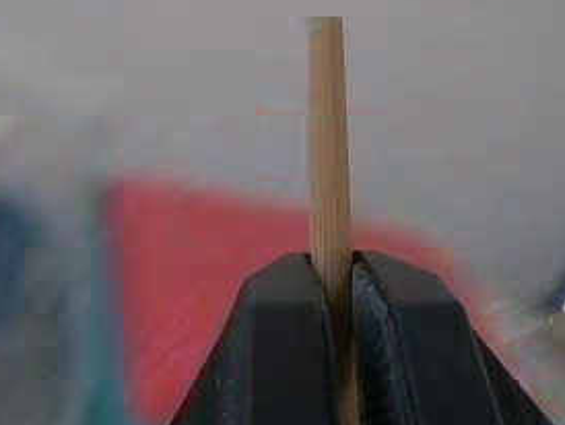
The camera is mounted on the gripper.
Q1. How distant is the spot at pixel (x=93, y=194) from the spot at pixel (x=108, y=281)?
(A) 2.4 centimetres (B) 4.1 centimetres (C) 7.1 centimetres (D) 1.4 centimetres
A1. C

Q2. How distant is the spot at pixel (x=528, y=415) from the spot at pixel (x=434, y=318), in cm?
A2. 1.2 centimetres

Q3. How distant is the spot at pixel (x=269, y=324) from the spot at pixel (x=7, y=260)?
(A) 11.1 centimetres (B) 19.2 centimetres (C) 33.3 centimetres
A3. C

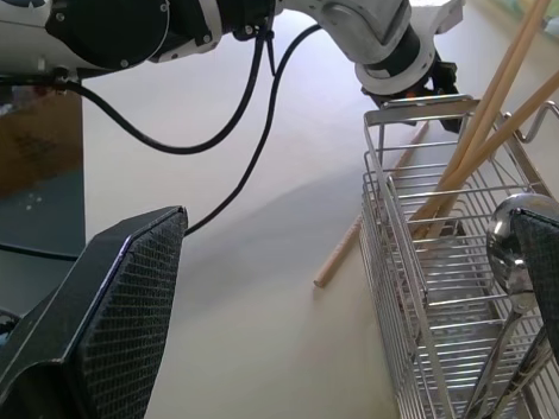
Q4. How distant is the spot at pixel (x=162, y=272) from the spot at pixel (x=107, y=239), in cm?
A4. 1.3 centimetres

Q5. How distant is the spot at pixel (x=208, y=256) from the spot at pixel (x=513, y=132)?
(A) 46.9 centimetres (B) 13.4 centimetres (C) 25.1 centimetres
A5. C

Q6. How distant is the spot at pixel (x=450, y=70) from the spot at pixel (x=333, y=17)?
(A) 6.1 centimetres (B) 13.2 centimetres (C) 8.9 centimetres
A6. B

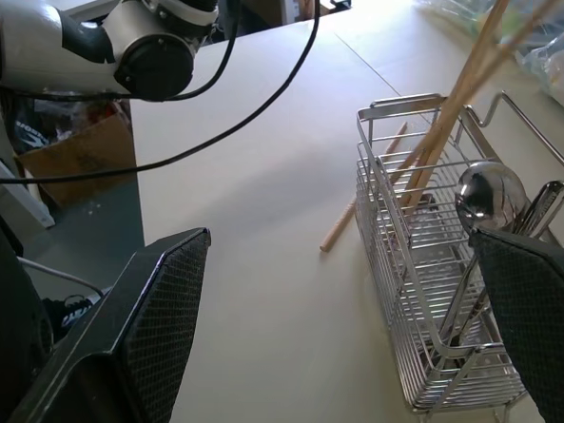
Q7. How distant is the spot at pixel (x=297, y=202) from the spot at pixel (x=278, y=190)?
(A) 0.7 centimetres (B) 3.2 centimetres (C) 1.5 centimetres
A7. B

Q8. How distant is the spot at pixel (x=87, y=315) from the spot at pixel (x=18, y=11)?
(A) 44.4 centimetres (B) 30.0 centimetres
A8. B

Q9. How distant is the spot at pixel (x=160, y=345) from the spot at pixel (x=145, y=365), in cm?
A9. 0.6 centimetres

